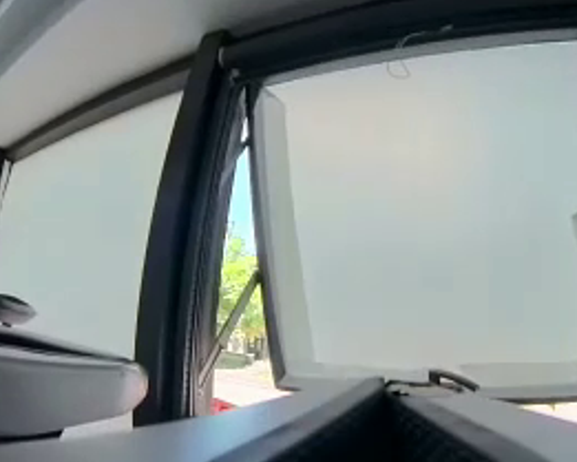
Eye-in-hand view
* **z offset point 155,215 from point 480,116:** 11.1 cm.
